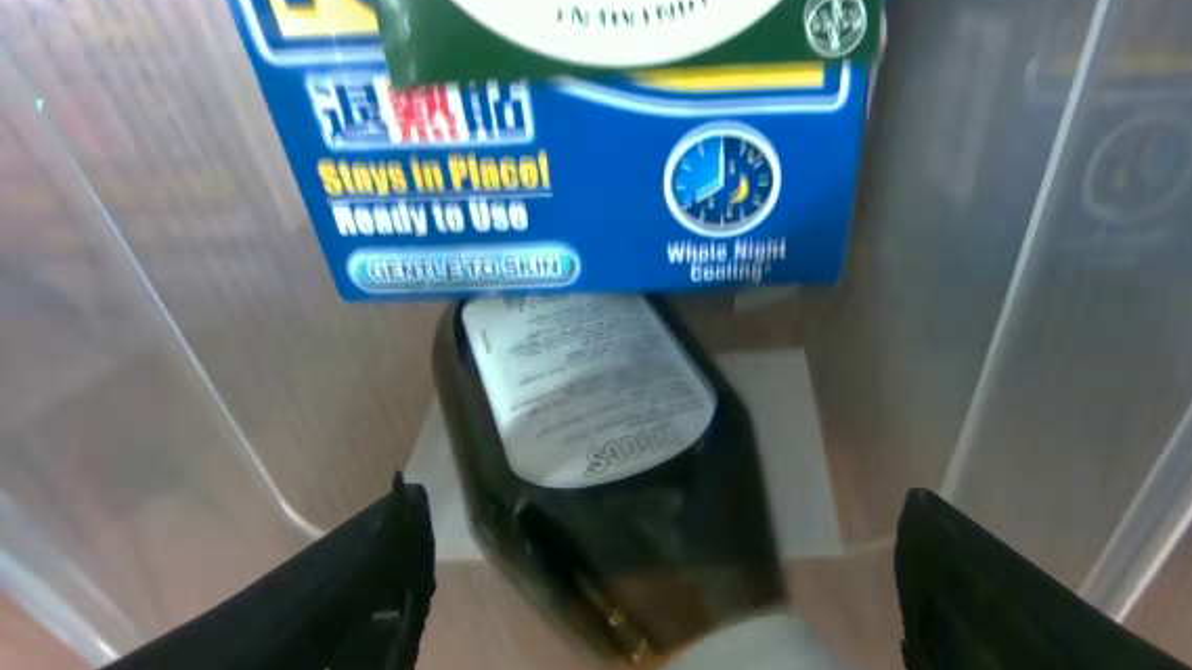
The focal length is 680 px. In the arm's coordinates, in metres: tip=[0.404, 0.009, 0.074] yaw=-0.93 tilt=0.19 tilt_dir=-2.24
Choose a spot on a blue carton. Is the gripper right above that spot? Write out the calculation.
Blue carton: pixel (658, 179)
Spot straight below the gripper: (652, 301)
Error right in the image ≈ 0.002 m
Error up in the image ≈ 0.029 m
Image right, in the arm's axes = (cos(yaw), sin(yaw)) = (cos(-0.93), sin(-0.93)) = (0.598, -0.802)
Image up, in the arm's axes = (-sin(yaw), cos(yaw)) = (0.802, 0.598)
Move = error right × image right + error up × image up = 0.002 × (0.598, -0.802) + 0.029 × (0.802, 0.598) = (0.024, 0.016) m
Goal = tip + move = (0.404, 0.009) + (0.024, 0.016) = (0.428, 0.025) m
Distance to move = √(0.024² + 0.016²) = 0.029 m
Lined up (within 0.02 m)? 0.029 ≥ 0.02, so no
